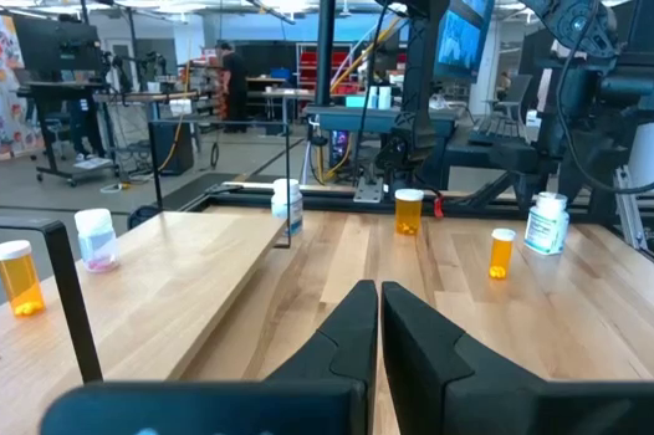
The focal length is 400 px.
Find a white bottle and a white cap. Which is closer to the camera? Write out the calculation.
White bottle: pixel (547, 221), depth ≈ 58.4 cm
White cap: pixel (0, 255), depth ≈ 34.0 cm
Comparison: 34.0 < 58.4
Answer: white cap
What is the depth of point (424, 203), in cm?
75.1
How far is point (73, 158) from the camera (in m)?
3.720
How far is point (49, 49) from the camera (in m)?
3.264
